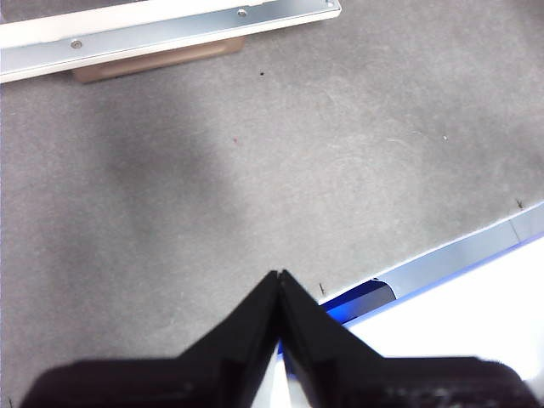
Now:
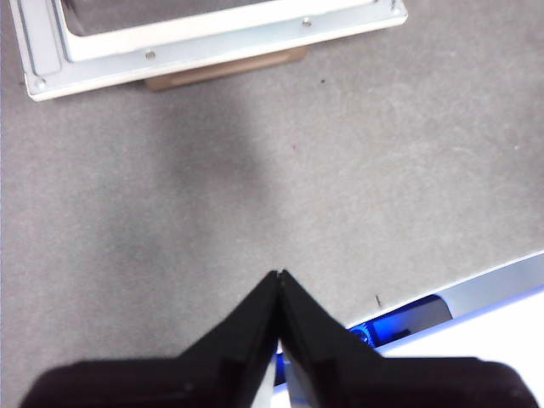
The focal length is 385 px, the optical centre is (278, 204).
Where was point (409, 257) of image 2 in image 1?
[350, 244]
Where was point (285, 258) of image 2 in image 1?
[229, 253]
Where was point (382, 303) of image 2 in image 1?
[326, 291]
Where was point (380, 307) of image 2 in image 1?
[323, 294]
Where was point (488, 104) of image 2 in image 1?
[419, 96]
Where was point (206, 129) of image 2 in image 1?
[141, 123]
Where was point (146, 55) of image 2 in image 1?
[72, 45]
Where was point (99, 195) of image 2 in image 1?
[26, 194]
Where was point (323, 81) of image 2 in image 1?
[262, 73]
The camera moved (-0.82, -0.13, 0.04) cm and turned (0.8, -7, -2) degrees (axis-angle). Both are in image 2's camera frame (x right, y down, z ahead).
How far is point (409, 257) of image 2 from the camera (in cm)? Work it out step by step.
In image 1: (350, 244)
Lens distortion: small
Corrected for the turn = (350, 244) rotated by (-0.8, 7, 2) degrees = (399, 254)
Disparity in x = 399 - 409 = -10 px
Pixels from centre = 399 - 278 = 121 px
Depth = (focal length * move right - pixels from centre * move ahead) / disparity = (385 * (-0.82) - 121 * 0.04) / (-10) = (-315.7 - 4.84) / (-10) = -320.54 / (-10) = 32.1 cm
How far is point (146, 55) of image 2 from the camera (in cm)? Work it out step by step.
In image 1: (72, 45)
Lens distortion: small
Corrected for the turn = (72, 45) rotated by (-0.8, 7, 2) degrees = (135, 54)
Disparity in x = 135 - 146 = -11 px
Pixels from centre = 135 - 278 = -143 px
Depth = (focal length * move right - pixels from centre * move ahead) / disparity = (385 * (-0.82) - (-143) * 0.04) / (-11) = (-315.7 - (-5.72)) / (-11) = -309.98 / (-11) = 28.2 cm
